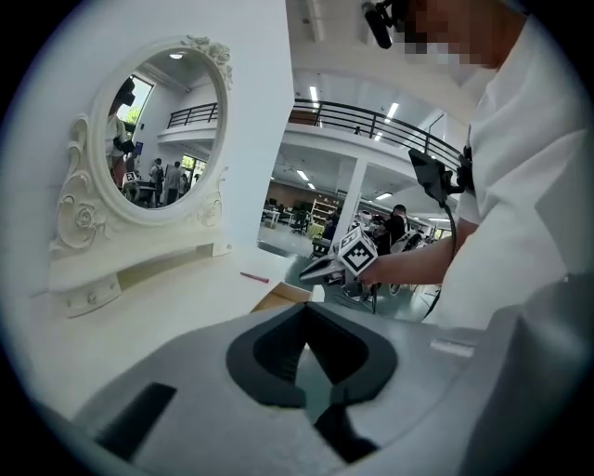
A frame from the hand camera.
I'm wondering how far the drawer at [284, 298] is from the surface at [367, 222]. Around 2.81m.
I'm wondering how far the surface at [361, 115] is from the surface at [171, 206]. Around 3.97m.
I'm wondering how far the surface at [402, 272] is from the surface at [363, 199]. Around 5.07m.
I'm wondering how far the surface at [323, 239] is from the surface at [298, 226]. Around 1.97m.
